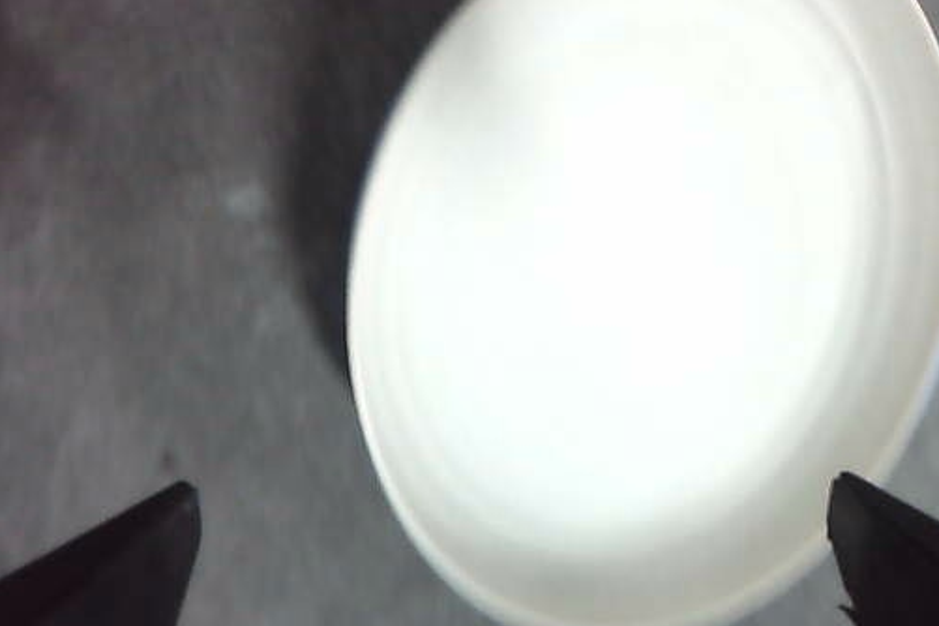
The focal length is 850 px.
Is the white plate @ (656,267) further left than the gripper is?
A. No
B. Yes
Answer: A.
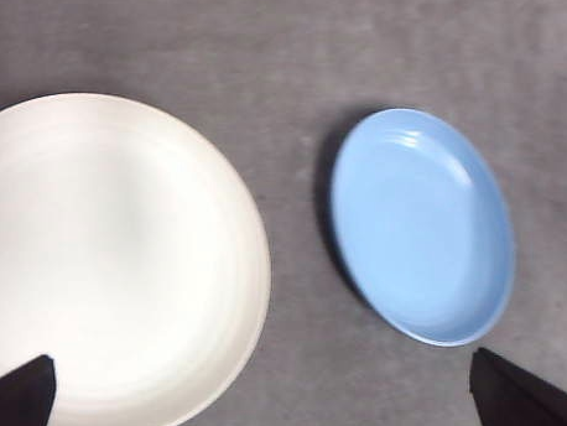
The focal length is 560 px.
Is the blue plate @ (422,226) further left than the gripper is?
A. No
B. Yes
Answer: A.
